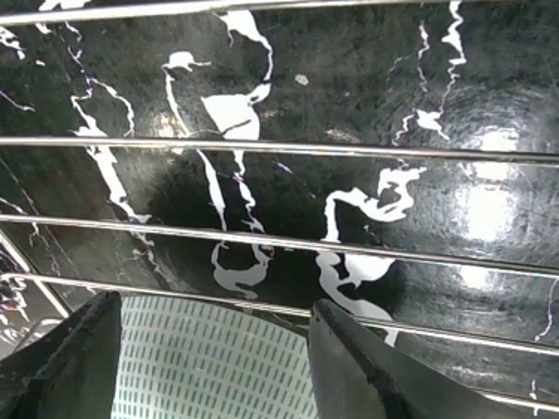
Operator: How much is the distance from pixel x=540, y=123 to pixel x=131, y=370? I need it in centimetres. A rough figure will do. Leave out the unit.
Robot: 12
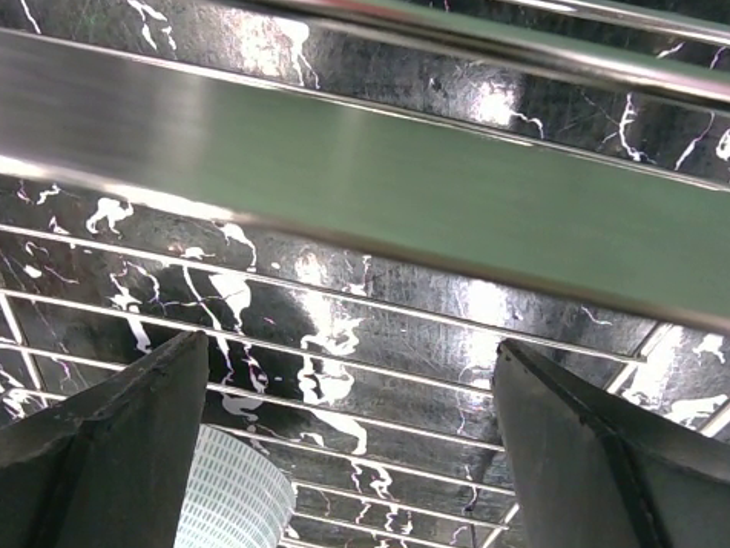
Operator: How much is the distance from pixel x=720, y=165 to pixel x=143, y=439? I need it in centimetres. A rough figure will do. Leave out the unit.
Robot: 15
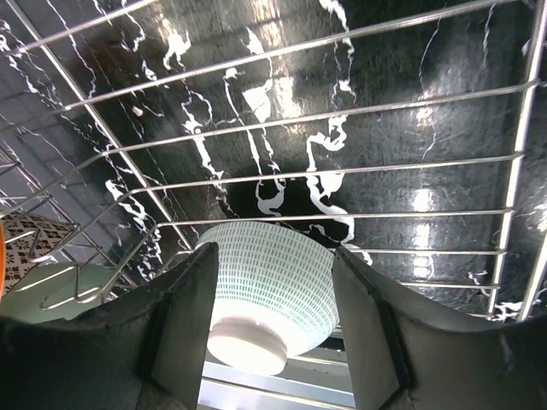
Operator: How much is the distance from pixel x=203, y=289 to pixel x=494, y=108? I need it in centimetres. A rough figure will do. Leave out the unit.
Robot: 14
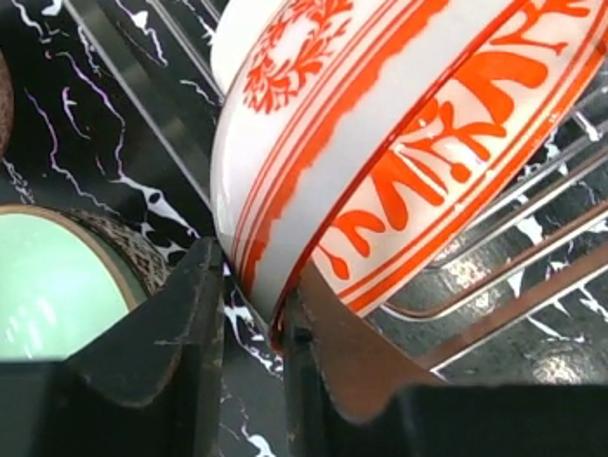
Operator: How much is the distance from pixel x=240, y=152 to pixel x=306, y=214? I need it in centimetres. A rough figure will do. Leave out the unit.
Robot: 2
